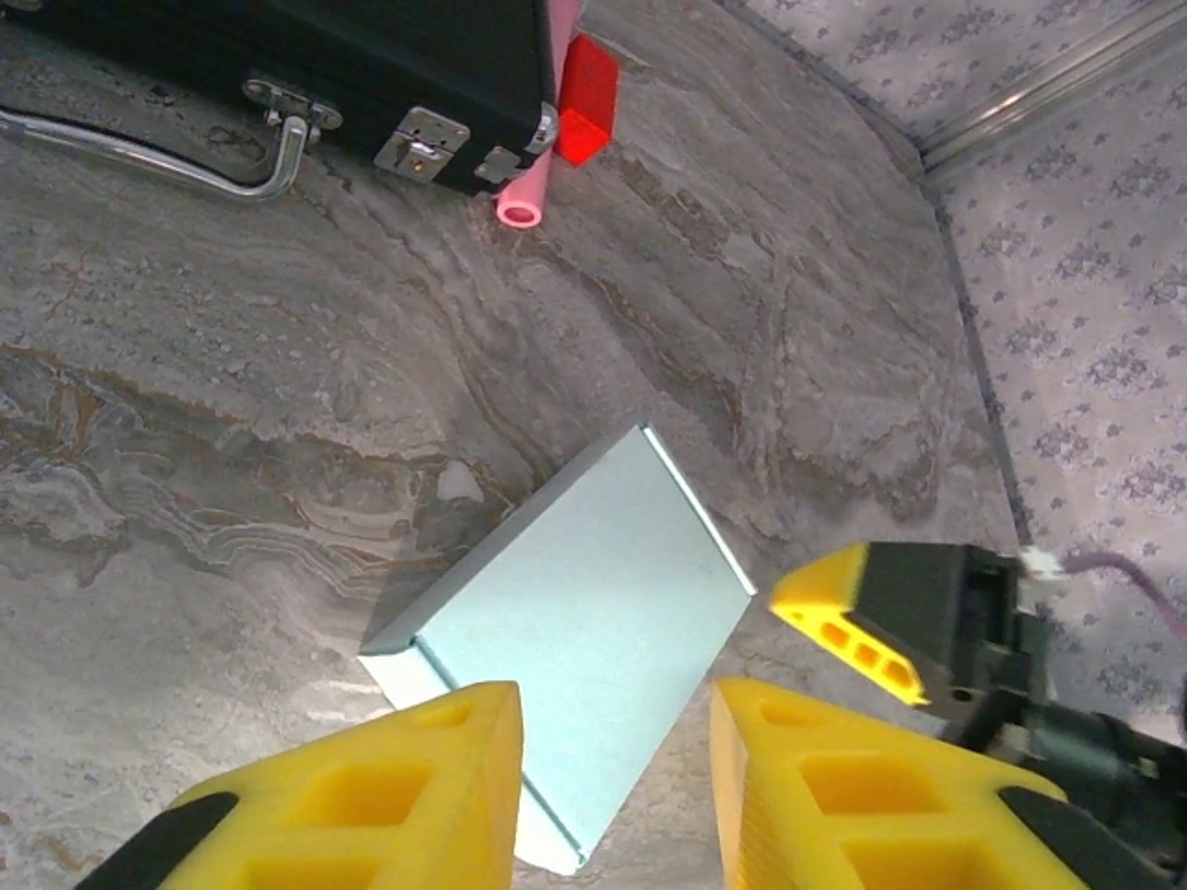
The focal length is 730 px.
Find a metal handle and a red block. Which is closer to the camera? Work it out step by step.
Metal handle: at (88, 139), depth ≈ 24.1 cm
Red block: at (590, 69), depth ≈ 39.6 cm
Compare the depths: 24.1 < 39.6
Closer to the camera: metal handle
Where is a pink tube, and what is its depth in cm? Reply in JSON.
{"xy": [522, 203], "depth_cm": 35.1}
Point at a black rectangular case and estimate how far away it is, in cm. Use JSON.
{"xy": [434, 88], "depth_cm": 27.9}
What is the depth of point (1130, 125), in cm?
71.1
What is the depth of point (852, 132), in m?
0.683
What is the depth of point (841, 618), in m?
0.249
